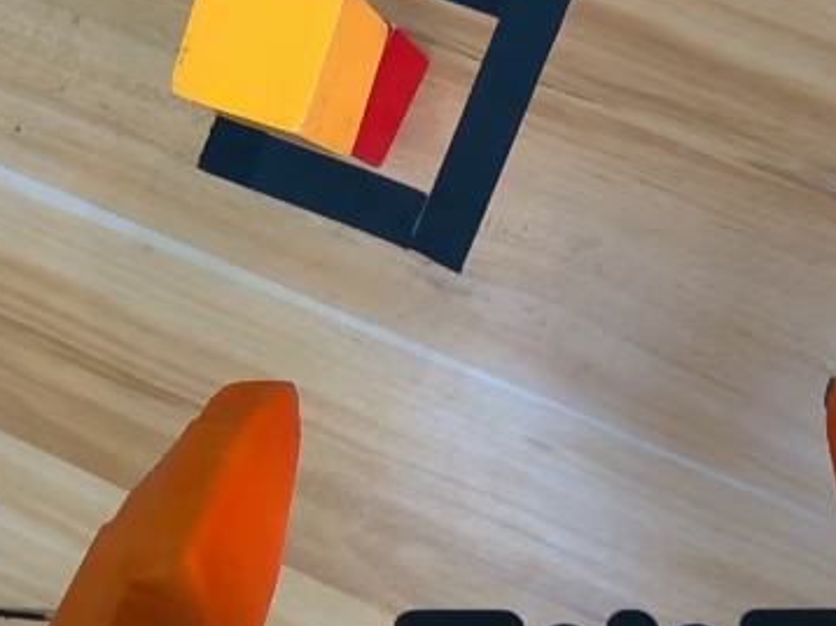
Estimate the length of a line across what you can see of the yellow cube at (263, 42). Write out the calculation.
Real span ~ 5.1 cm
Edge pixels: (191, 19), (375, 78)
Span in pixels = sqrt((375 - 191)**2 + (78 - 19)**2) = 193 px
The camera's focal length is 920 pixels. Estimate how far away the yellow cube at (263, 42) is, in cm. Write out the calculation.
Depth = focal length * real span / span in pixels = 920 * 5.1 / 193 = 24.3 cm
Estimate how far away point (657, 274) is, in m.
0.30
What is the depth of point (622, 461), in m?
0.31
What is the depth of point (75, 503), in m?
0.34
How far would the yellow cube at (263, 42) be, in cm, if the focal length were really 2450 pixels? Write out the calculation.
Depth = focal length * real span / span in pixels = 2450 * 5.1 / 193 = 64.7 cm
